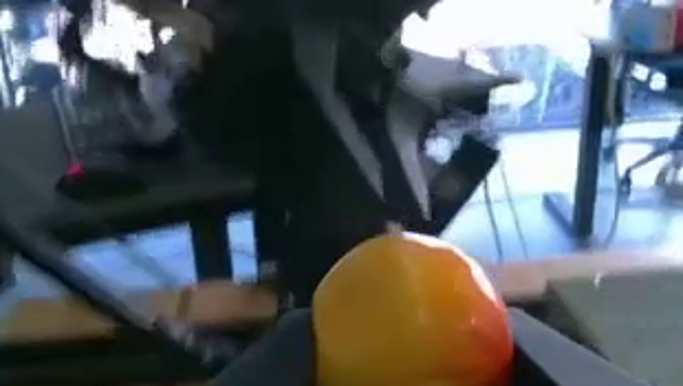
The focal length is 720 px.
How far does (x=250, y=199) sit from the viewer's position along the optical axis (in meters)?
0.929

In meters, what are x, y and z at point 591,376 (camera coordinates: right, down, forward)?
(0.028, 0.021, 0.080)

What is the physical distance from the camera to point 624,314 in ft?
1.454

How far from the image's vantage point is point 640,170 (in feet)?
10.758

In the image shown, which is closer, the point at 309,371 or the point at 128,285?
the point at 309,371

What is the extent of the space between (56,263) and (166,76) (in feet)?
1.286

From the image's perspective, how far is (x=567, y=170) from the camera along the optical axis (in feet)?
10.989

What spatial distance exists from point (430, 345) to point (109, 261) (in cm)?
78.8

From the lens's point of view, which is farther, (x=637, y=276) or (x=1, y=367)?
(x=1, y=367)

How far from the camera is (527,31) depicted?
3658mm

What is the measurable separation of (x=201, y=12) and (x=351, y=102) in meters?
0.065

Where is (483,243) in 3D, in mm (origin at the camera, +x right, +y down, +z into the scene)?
(543, 195, 2730)

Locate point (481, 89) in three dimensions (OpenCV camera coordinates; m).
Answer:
(0.204, -0.150, 1.046)

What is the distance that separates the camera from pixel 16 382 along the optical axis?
24.96 inches

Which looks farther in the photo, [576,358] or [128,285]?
[128,285]

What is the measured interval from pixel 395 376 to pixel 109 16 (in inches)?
8.12

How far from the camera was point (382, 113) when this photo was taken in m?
0.266

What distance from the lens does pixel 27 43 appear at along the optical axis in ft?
11.604

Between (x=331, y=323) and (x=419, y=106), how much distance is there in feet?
0.676

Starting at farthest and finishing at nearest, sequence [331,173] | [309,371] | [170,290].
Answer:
[170,290] → [331,173] → [309,371]

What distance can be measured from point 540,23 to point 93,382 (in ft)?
11.200

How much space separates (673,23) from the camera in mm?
2136

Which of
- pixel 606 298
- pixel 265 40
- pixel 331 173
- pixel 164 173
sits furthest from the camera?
pixel 164 173
